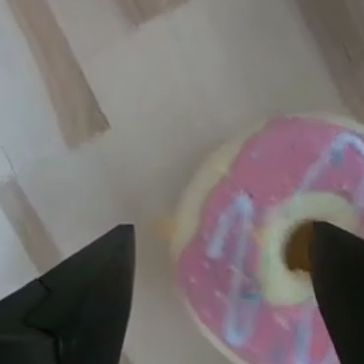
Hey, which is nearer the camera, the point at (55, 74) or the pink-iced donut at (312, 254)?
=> The pink-iced donut at (312, 254).
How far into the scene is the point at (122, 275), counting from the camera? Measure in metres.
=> 0.090 m.
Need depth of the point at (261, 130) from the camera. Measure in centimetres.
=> 12.6 cm.
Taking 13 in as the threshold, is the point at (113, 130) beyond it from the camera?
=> No.
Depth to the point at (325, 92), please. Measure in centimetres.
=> 14.9 cm.
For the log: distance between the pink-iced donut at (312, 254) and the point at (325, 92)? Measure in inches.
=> 2.7 in.
